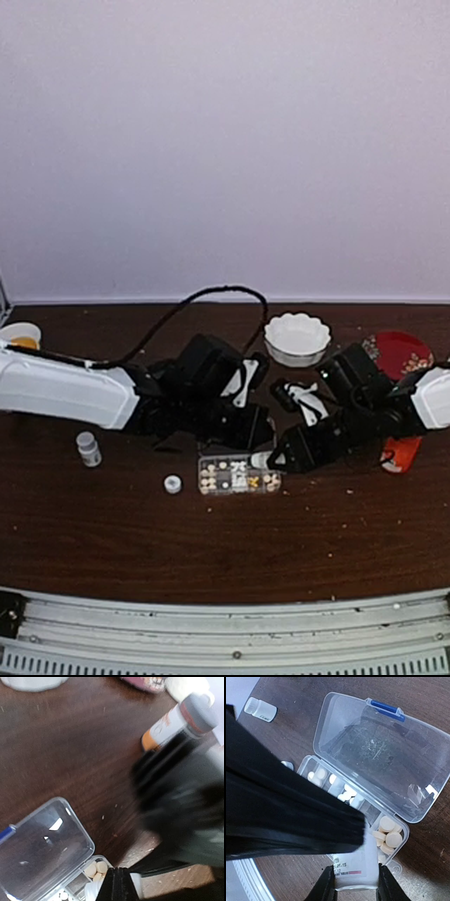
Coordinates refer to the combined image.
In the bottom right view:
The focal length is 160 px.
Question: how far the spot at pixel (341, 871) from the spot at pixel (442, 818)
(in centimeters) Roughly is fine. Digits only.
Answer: 8

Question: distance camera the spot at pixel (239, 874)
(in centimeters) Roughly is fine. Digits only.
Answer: 31

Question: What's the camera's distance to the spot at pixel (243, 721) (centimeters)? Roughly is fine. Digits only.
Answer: 40

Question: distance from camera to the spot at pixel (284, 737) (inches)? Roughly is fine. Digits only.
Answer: 9

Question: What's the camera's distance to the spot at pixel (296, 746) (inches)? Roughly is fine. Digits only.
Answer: 8

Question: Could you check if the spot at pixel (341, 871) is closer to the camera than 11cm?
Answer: yes

